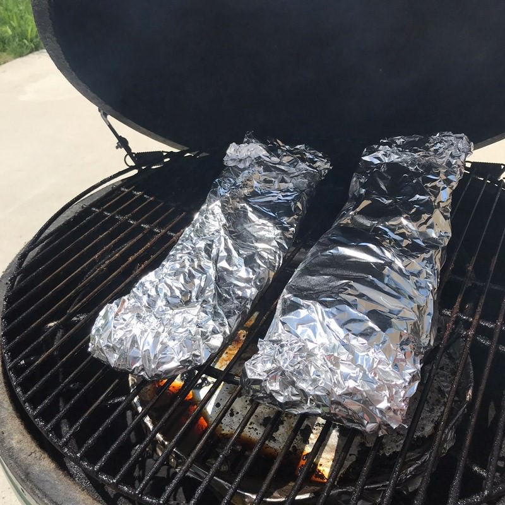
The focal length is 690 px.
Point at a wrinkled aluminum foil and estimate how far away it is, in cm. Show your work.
Location: (366, 291)
Opposite edges: (313, 413), (437, 135)
Apparent span = √((437 − 313)² + (413 − 135)²) = 304 px
True span ≈ 29.0 cm
Distance = focal length × true span ÷ apparent span = 690 × 29.0 ÷ 304 = 65.8 cm
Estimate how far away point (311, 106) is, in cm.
88.9
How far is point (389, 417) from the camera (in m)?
0.574
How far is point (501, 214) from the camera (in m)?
0.850
